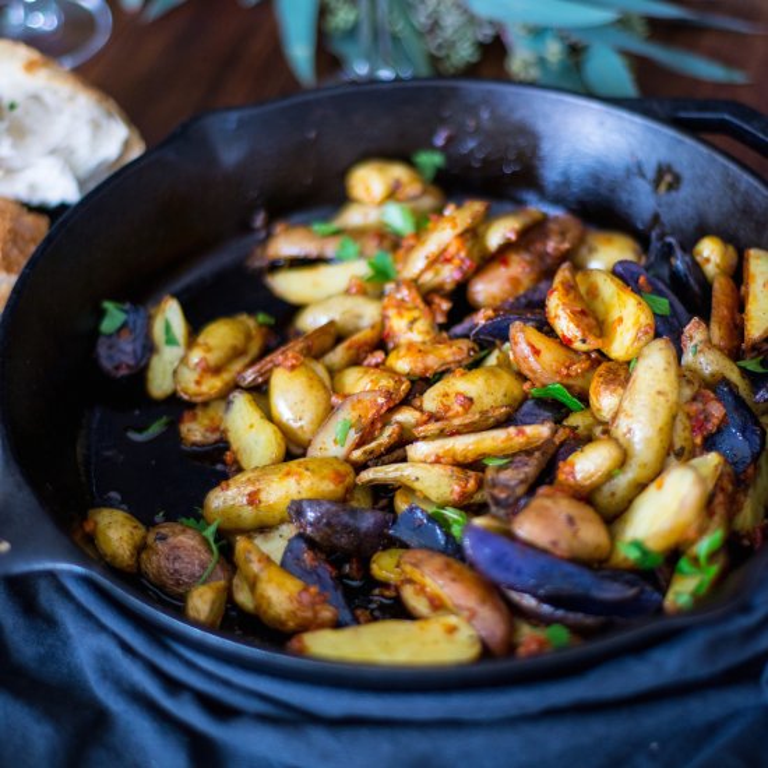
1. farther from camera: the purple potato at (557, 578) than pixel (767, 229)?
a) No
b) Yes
a
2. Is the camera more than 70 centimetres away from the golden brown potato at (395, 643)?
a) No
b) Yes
a
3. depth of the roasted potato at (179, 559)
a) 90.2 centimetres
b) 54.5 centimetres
b
